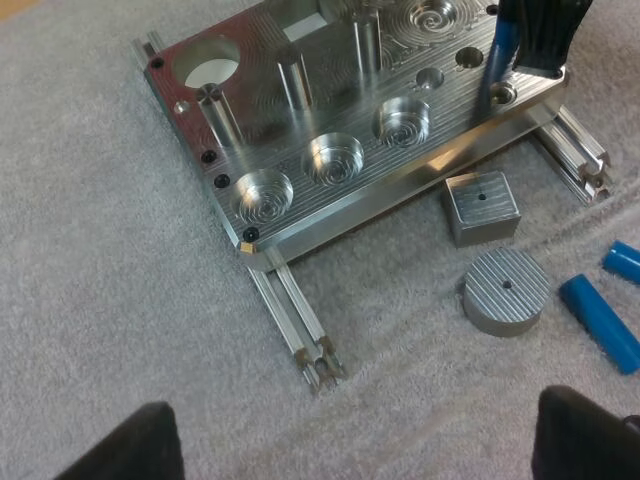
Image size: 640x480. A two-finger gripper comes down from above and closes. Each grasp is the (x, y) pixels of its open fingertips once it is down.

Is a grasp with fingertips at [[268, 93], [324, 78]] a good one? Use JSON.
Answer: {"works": true}

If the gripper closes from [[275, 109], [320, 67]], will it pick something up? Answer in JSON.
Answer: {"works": true}

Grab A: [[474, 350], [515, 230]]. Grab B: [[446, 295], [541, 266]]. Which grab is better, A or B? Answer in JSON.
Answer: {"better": "B", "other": "blocked"}

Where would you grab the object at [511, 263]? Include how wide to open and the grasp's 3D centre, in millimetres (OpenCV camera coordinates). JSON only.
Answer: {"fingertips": [[448, 278], [558, 318]], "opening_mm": 71, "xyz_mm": [108, 30, 391]}

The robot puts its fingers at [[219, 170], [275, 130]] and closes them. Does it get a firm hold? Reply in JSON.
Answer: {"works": false, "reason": "misses"}

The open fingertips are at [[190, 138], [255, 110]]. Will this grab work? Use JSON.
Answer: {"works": true}

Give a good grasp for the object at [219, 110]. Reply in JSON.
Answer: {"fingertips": [[194, 134], [249, 110]]}

